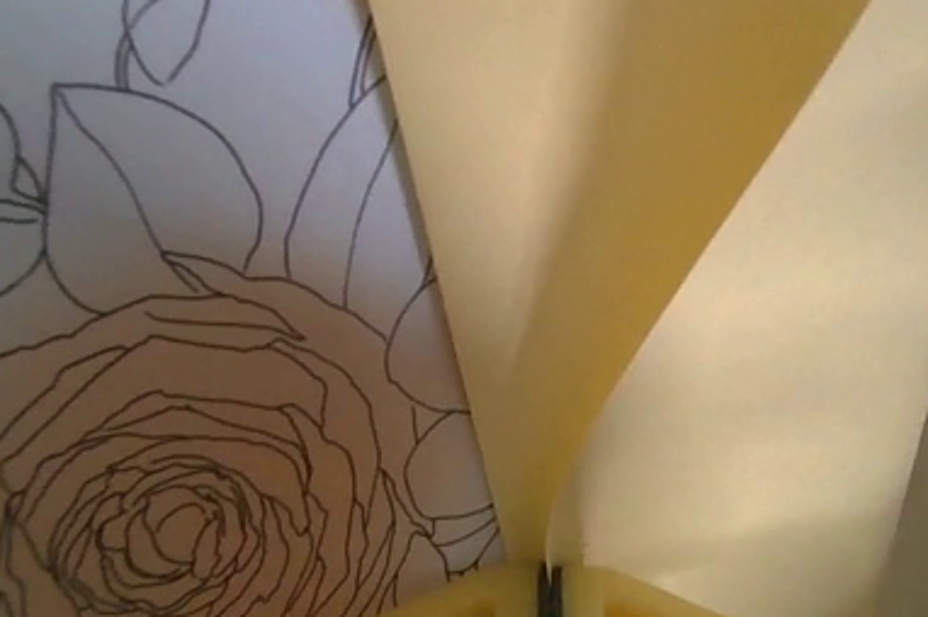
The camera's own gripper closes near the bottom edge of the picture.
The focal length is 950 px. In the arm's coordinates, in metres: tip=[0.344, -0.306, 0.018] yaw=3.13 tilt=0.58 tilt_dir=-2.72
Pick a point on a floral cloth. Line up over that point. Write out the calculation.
Floral cloth: pixel (40, 47)
Going straight down, the gripper lands at: (537, 602)
Error right in the picture: about -0.039 m
Error up in the picture: about 0.055 m
Picture right, in the arm's axes = (cos(yaw), sin(yaw)) = (cos(3.13), sin(3.13)) = (-1.000, 0.012)
Picture up, in the arm's axes = (-sin(yaw), cos(yaw)) = (-0.012, -1.000)
Move = error right * picture right + error up * picture up = -0.039 * (-1.000, 0.012) + 0.055 * (-0.012, -1.000) = (0.038, -0.055) m
Goal = tip + move = (0.344, -0.306) + (0.038, -0.055) = (0.382, -0.361) m
Length of the move = sqrt(0.038^2 + (-0.055)^2) = 0.067 m
Lined up to begin with (within 0.02 m)? 0.067 >= 0.02, so no
